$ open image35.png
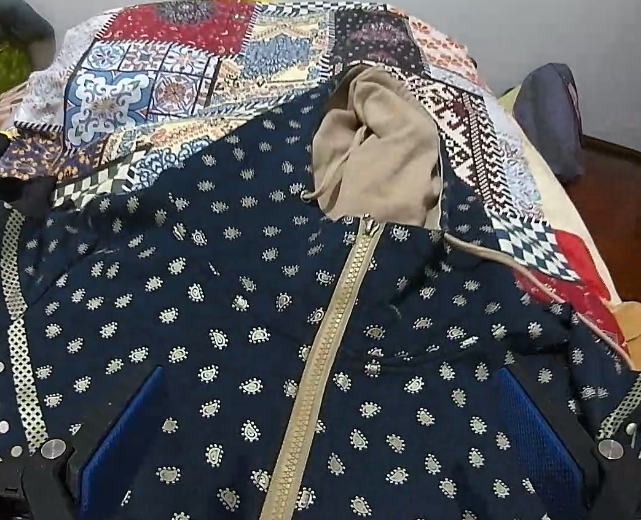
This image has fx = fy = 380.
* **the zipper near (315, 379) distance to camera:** 20.1 centimetres
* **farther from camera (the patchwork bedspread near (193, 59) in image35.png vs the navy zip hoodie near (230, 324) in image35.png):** The patchwork bedspread
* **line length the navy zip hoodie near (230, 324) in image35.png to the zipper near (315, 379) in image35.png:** 5.8 centimetres
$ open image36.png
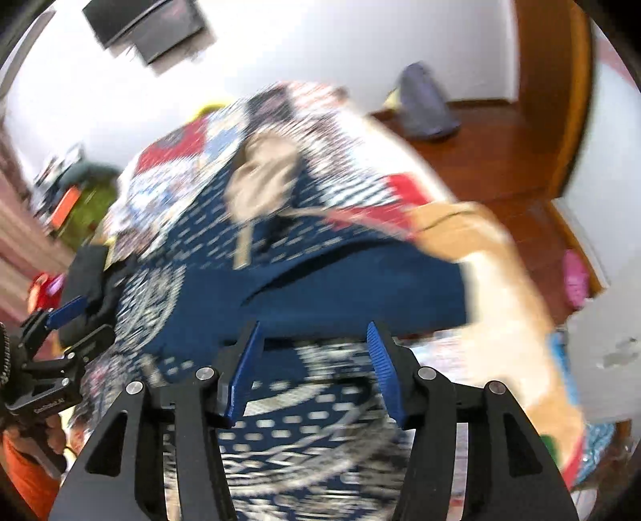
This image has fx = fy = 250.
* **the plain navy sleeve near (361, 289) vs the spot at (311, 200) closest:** The plain navy sleeve near (361, 289)
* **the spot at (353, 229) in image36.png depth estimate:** 31.5 centimetres
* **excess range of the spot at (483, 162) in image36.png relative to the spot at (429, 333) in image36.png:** 73.5 centimetres
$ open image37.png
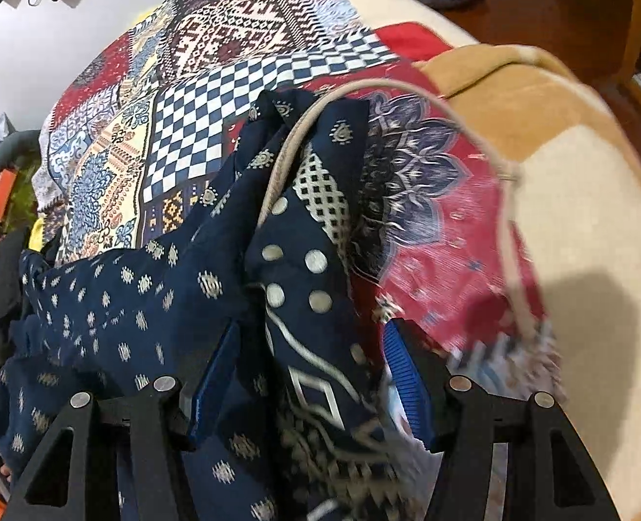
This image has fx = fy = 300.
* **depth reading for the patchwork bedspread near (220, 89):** 23.8 centimetres
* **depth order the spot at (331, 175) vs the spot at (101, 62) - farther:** The spot at (101, 62)
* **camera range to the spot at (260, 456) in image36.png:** 17.8 centimetres
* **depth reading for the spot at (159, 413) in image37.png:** 6.1 centimetres
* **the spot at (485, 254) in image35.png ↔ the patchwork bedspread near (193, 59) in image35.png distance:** 48.3 centimetres
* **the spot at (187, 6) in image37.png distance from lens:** 32.5 centimetres
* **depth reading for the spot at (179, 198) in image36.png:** 58.6 centimetres
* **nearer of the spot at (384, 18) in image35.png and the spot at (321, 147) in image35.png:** The spot at (321, 147) in image35.png
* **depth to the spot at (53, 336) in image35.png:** 19.3 centimetres
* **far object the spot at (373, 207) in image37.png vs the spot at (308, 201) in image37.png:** The spot at (373, 207) in image37.png
